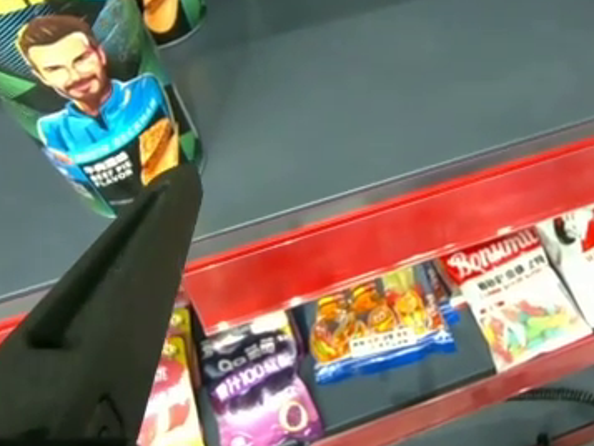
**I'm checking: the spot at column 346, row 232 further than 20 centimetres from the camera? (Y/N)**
Y

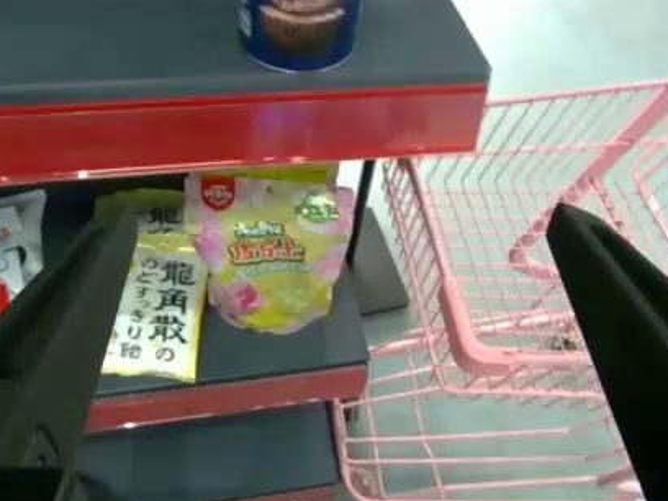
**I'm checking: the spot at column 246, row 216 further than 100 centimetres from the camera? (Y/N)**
N

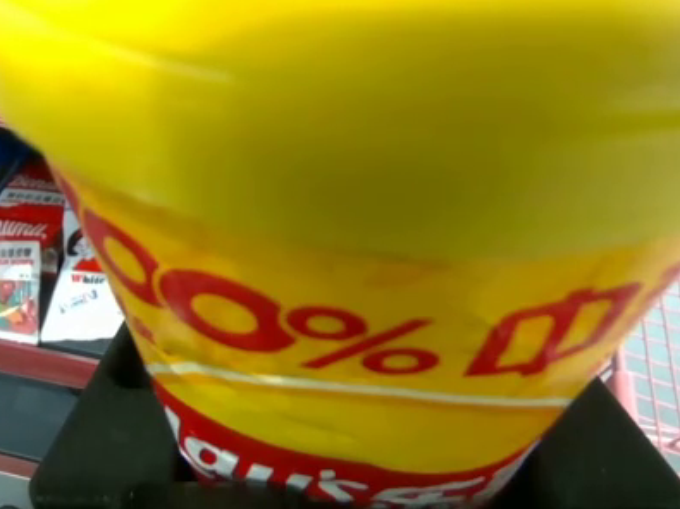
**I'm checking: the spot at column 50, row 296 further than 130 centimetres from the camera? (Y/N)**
N

